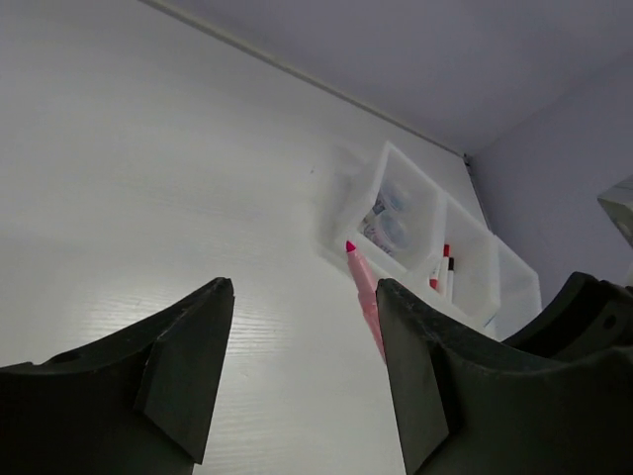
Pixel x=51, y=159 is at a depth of 34.1 centimeters.
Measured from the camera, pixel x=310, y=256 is 47.2 centimeters away.
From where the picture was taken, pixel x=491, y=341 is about 8.5 centimeters away.
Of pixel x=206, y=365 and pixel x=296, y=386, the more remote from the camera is pixel x=296, y=386.
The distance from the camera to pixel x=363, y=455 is 39.4 centimeters.
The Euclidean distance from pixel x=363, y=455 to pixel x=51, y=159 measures 41.0 centimeters.
